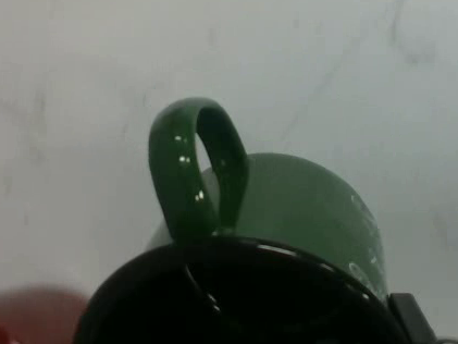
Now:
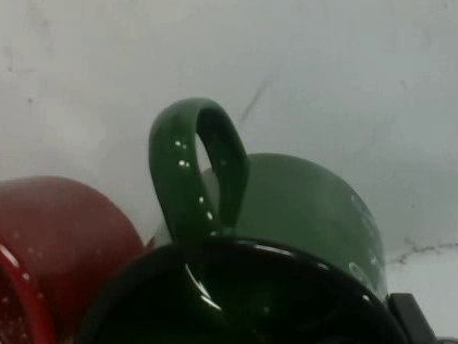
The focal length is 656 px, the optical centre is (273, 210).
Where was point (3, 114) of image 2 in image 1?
[1, 229]
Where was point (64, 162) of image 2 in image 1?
[56, 271]
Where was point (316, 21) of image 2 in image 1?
[279, 148]
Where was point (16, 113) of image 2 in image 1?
[13, 228]
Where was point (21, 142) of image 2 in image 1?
[16, 253]
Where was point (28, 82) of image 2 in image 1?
[26, 200]
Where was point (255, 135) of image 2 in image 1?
hidden
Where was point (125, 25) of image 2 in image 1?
[115, 152]
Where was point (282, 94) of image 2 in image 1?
hidden
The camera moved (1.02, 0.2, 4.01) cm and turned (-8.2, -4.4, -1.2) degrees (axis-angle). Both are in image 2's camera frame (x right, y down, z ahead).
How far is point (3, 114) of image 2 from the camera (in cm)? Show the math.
In image 1: (1, 229)
Lens distortion: small
Without the rotation = (1, 229) rotated by (8.2, 4.4, 1.2) degrees = (57, 130)
Shift in x = 57 - 3 = 54 px
Pixels from centre = 57 - 273 = -216 px
Depth = (focal length · move right - pixels from centre · move ahead) / shift = (656 · 1.02 - (-216) · 4.01) / 54 = (669.12 - (-866.16)) / 54 = 1535.28 / 54 = 28.4 cm
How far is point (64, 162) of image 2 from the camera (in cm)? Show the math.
In image 1: (56, 271)
Lens distortion: small
Without the rotation = (56, 271) rotated by (8.2, 4.4, 1.2) degrees = (111, 173)
Shift in x = 111 - 64 = 47 px
Pixels from centre = 111 - 273 = -162 px
Depth = (focal length · move right - pixels from centre · move ahead) / shift = (656 · 1.02 - (-162) · 4.01) / 47 = (669.12 - (-649.62)) / 47 = 1318.74 / 47 = 28.1 cm
